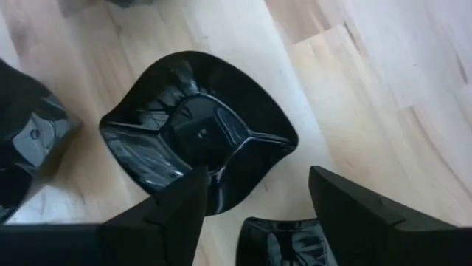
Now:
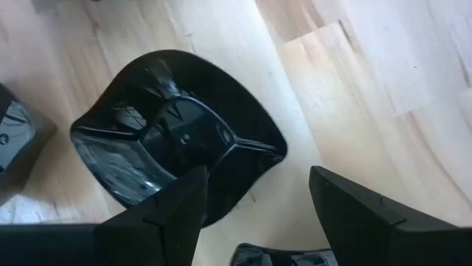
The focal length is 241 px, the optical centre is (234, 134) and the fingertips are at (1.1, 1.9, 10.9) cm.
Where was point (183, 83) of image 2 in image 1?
[203, 81]
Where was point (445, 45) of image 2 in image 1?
[442, 45]
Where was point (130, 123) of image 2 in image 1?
[153, 119]
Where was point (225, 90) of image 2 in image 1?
[240, 87]
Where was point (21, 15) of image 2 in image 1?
[50, 20]
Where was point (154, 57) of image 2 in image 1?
[177, 58]
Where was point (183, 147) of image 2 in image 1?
[200, 141]
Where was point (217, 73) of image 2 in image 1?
[234, 72]
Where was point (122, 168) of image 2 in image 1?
[154, 159]
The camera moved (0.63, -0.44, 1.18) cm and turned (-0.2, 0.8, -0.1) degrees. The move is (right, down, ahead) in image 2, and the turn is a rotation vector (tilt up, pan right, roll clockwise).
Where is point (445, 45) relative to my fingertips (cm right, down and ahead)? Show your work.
Match in image 1: (442, 45)
Lens distortion: small
Corrected for the turn = (442, 45) rotated by (0.2, -0.8, 0.1) degrees = (437, 45)
Disparity in x = 437 − 445 = -8 px, too small to triangulate
Depth by eye ≈ 12.7 cm
Right of the camera = (x − centre x) × depth / focal length = (445 − 234) × 12.7 / 241 = 11.1 cm
Down from the camera = (y − centre y) × depth / focal length = (45 − 134) × 12.7 / 241 = -4.7 cm
From the fingertips = (right, down, depth) − fingertips = (11.1, -4.7, 12.7) − (1.1, 1.9, 10.9) = (10.0, -6.6, 1.8) cm
If I closed now, would that point be between the fingertips? no
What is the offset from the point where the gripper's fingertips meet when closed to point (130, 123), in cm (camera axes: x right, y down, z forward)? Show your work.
Match in image 1: (153, 119)
Lens distortion: small
Corrected for the turn = (153, 119) rotated by (0.2, -0.8, 0.1) degrees = (149, 118)
Disparity in x = 149 − 130 = 19 px
Pixels from centre = 149 − 234 = -85 px
Depth = (focal length × move right − pixels from centre × move ahead) / disparity = (241 × 0.63 − (-85) × 1.18) / 19 = (151.83 − (-100.3)) / 19 = 252.13 / 19 = 13.3 cm
Right of the camera = (x − centre x) × depth / focal length = (130 − 234) × 13.3 / 241 = -5.7 cm
Down from the camera = (y − centre y) × depth / focal length = (123 − 134) × 13.3 / 241 = -0.6 cm
From the fingertips = (right, down, depth) − fingertips = (-5.7, -0.6, 13.3) − (1.1, 1.9, 10.9) = (-6.8, -2.5, 2.4) cm
If I closed now, would that point be between the fingertips? no
